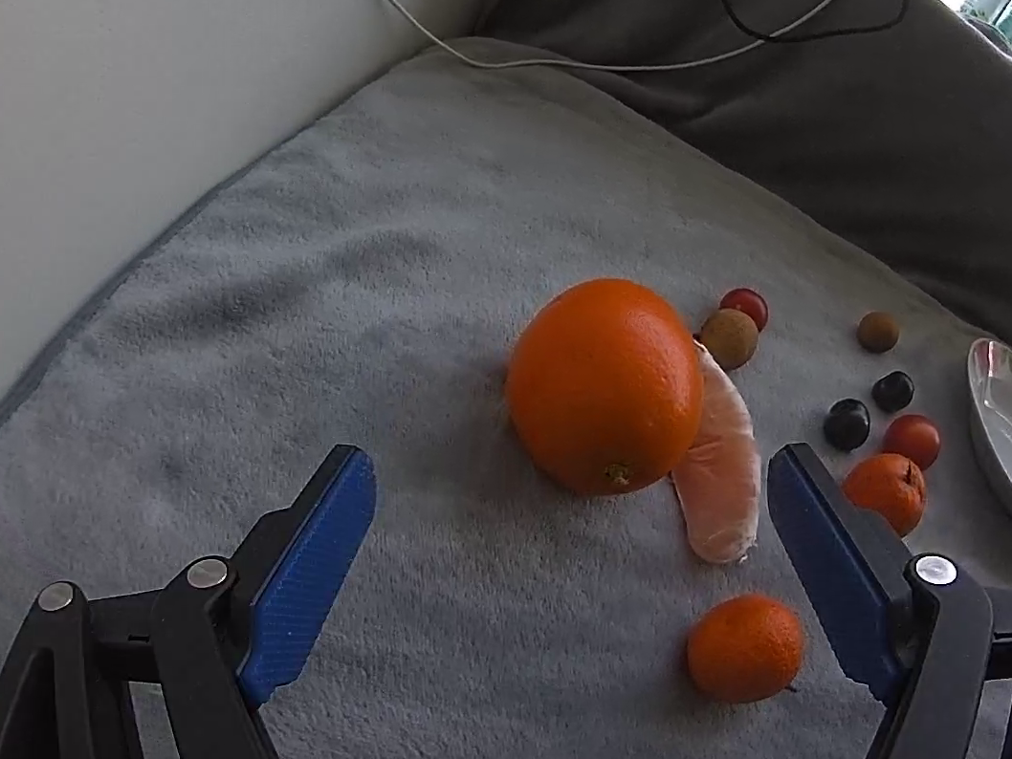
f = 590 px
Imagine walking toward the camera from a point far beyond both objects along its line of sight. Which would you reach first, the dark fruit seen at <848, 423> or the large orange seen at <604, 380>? The dark fruit.
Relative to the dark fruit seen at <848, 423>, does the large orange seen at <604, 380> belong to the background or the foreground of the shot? The foreground.
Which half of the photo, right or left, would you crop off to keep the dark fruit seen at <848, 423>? Left.
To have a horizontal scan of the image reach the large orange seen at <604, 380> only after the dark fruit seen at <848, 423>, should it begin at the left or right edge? Right.
